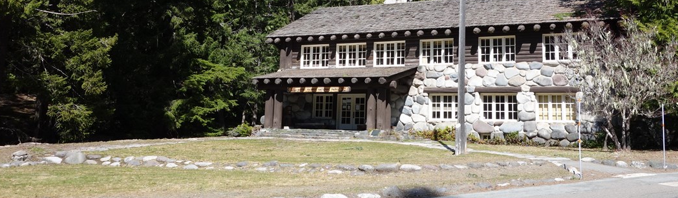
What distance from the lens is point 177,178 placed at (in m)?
10.9

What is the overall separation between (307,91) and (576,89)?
1046 cm

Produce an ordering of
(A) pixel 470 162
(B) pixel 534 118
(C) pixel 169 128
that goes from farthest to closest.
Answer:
1. (C) pixel 169 128
2. (B) pixel 534 118
3. (A) pixel 470 162

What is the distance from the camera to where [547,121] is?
68.0 ft

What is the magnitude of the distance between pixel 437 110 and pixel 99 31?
43.8 ft

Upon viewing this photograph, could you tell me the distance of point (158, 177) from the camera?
36.7 ft

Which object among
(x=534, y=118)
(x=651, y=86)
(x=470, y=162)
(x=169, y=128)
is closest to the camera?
(x=470, y=162)

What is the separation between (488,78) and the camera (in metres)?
21.8

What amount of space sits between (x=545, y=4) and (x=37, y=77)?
62.8ft

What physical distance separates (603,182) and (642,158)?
508 cm

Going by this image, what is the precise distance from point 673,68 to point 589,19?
11.7ft

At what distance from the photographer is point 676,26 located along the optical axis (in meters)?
16.1

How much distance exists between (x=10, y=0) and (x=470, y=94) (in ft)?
51.8

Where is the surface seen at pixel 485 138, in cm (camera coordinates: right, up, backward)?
(577, -157, -2173)

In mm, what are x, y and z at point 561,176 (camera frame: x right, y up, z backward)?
(4617, -1618, -11356)

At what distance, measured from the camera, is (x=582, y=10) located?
2090 cm

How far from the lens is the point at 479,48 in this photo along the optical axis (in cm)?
2211

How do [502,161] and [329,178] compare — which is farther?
[502,161]

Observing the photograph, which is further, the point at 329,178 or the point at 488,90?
the point at 488,90

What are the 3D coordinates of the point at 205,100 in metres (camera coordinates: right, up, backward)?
(-6.44, -0.08, -27.34)

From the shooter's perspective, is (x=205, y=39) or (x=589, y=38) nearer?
(x=589, y=38)

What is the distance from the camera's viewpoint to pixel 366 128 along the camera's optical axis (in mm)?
25312

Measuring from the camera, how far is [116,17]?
2674cm
